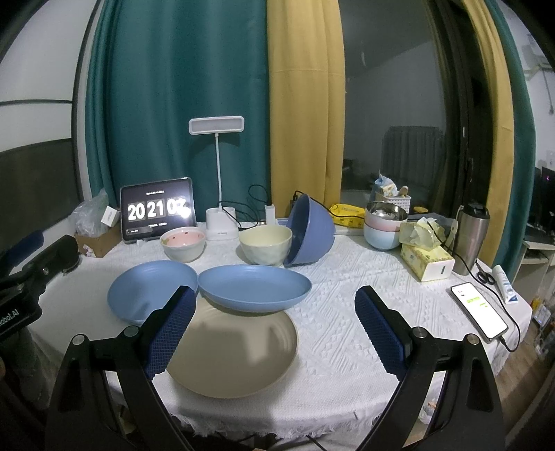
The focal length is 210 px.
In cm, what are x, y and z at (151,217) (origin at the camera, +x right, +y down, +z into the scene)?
(-37.8, -2.7, 58.0)

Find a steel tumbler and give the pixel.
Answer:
(470, 239)

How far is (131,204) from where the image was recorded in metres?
0.559

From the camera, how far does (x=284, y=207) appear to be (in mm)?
689

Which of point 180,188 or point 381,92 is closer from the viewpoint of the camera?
point 180,188

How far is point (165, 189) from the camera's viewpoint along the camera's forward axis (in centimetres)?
60.7

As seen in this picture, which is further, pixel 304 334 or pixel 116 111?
pixel 116 111

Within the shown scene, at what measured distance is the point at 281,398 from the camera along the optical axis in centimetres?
19.4

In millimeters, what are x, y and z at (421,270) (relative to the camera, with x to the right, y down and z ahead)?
(310, 93, 369)

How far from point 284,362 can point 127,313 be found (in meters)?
0.287

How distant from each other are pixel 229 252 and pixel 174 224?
0.212 meters

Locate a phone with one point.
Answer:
(480, 310)

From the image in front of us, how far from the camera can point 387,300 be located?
341 mm

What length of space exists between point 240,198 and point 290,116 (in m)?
0.305

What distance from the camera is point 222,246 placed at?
57.0cm

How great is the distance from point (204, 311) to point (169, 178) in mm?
512

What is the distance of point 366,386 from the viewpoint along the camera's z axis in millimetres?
195

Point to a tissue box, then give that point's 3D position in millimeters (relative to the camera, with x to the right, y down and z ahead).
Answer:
[426, 260], at (313, 69, 357)

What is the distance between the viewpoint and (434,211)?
1.119m

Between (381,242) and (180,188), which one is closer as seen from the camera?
(381,242)
